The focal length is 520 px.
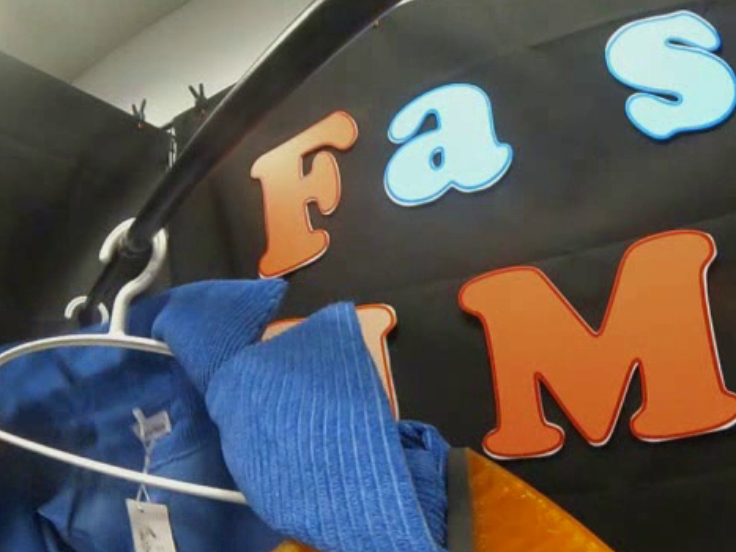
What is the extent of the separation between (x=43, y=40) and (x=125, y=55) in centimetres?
53.5

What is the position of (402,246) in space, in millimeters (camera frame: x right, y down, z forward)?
(65, -62, 944)

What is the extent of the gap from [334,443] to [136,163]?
132.8 cm

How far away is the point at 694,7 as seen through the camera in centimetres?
64.6

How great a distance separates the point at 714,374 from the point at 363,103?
36.49 inches

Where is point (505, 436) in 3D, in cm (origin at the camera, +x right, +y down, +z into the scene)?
(21.5, 29.9, 76.3)

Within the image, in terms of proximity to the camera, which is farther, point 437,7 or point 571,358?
point 437,7

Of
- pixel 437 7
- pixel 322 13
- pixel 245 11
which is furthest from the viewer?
pixel 245 11

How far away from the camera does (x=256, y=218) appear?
1204 millimetres

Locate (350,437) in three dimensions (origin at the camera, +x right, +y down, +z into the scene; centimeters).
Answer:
(-0.5, 4.8, 12.6)

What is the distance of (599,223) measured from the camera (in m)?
0.73

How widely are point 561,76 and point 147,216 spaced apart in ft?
2.60

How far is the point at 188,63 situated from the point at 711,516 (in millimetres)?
2452

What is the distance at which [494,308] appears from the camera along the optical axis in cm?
81.5

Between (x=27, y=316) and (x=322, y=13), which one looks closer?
(x=322, y=13)

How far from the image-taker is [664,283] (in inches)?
25.69

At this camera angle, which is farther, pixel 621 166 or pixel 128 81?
pixel 128 81

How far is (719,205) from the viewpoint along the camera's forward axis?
61.1 centimetres

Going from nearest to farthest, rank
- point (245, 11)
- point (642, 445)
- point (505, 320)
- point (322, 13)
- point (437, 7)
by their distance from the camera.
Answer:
point (322, 13), point (642, 445), point (505, 320), point (437, 7), point (245, 11)

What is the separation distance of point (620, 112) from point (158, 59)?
2.25 meters

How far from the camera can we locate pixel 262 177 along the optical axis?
1219 mm

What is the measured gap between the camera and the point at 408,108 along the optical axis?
3.262ft

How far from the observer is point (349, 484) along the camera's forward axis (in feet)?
0.36
